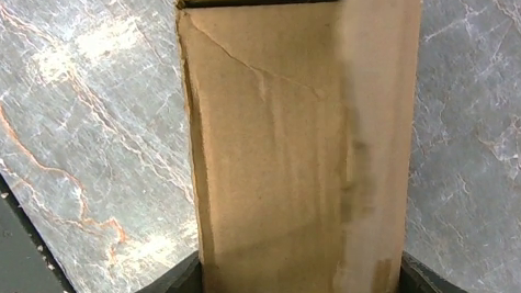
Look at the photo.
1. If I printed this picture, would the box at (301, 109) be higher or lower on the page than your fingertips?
Higher
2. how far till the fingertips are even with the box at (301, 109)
About 1.6 cm
